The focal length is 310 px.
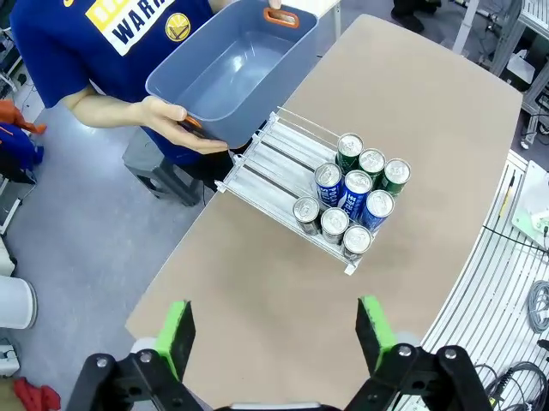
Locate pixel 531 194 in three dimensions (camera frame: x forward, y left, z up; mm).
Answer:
(704, -770, 40)

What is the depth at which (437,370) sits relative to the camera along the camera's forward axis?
8.4cm

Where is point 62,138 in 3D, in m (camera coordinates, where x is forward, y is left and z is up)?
(2.116, 1.800, 0.588)

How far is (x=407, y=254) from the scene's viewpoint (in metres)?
0.64

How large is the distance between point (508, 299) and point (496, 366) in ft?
0.65

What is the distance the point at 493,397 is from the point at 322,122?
2.937 feet

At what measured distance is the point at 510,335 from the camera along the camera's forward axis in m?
0.64

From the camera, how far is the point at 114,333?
61.52 inches

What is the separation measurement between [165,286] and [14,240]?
2227 millimetres

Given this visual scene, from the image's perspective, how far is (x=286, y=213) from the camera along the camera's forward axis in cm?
70.5

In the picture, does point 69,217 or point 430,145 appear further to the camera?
point 69,217

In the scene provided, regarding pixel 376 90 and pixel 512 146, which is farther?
pixel 512 146

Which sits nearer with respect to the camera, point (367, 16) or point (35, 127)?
point (367, 16)

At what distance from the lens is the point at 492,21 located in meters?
1.76

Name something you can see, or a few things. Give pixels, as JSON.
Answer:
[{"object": "clear three-lane wire rack", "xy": [273, 168]}]

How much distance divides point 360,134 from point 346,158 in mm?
188

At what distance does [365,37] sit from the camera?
0.83 meters

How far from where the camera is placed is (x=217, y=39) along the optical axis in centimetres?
52.9
